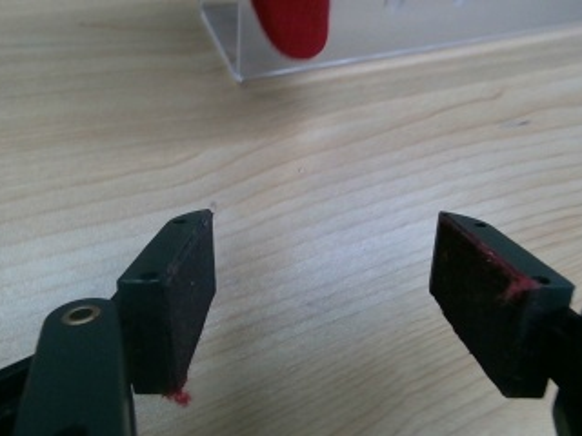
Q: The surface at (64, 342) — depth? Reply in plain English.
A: The estimated depth of the surface at (64, 342) from the camera is 2.4 inches.
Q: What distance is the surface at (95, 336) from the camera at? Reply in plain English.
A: Along the camera's viewing axis, the surface at (95, 336) is 2.4 inches out.
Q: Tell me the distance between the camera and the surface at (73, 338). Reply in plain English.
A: The depth of the surface at (73, 338) is 2.4 inches.
